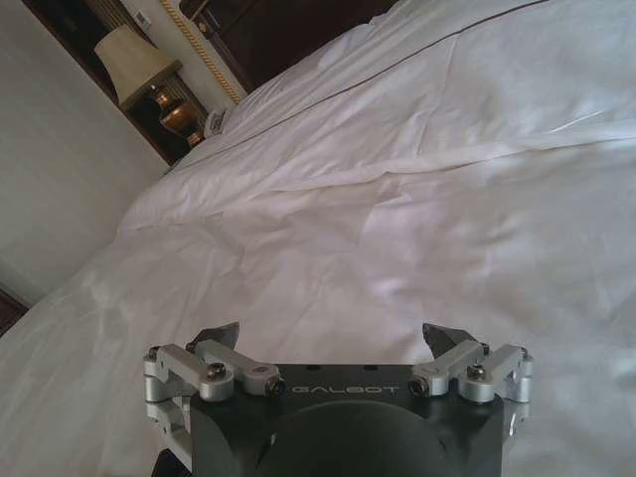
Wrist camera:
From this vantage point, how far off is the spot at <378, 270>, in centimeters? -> 34.0 cm
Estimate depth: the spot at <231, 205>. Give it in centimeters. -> 78.7 cm
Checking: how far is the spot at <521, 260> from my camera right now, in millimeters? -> 264 mm
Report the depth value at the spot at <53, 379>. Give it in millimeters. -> 602 mm
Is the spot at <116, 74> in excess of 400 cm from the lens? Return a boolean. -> false
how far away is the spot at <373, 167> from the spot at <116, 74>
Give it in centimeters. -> 215.5 cm
